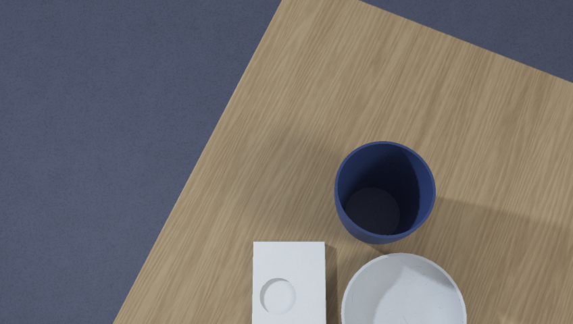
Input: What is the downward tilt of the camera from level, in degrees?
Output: Approximately 72 degrees
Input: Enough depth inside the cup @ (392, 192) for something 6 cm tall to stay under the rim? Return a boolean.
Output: True
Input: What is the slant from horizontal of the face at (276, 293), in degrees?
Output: Approximately 0 degrees
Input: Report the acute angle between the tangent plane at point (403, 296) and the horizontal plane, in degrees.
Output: Approximately 0 degrees
